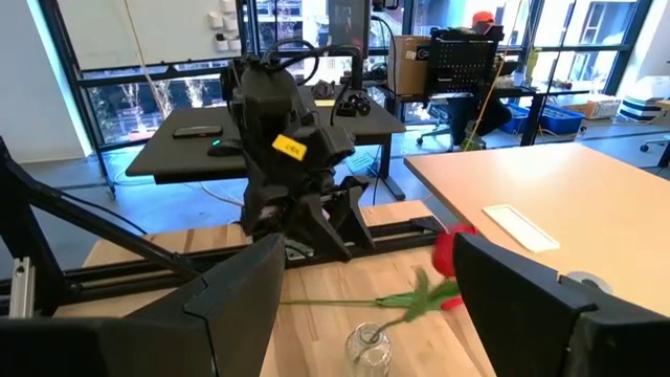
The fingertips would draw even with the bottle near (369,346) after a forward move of 8.9 inches.
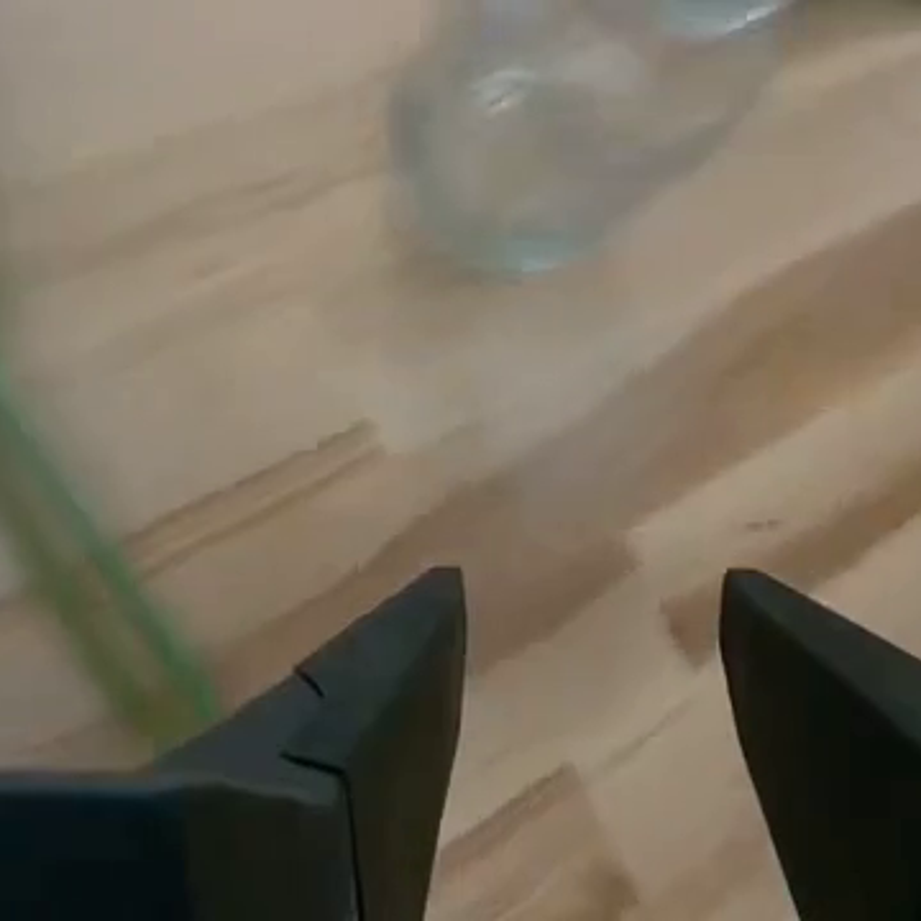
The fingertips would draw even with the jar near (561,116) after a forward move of 6.1 inches.
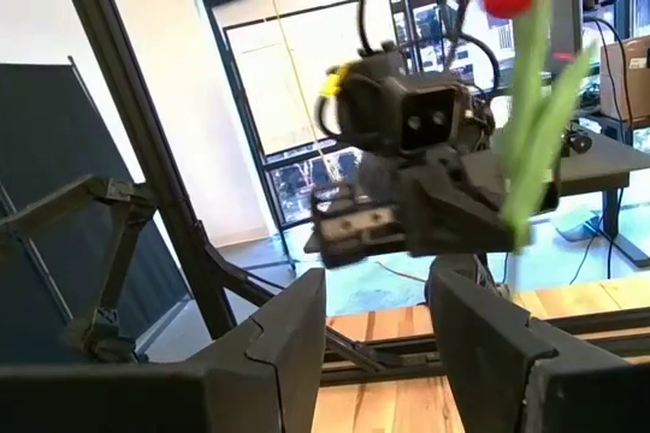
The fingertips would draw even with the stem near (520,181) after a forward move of 3.0 inches.
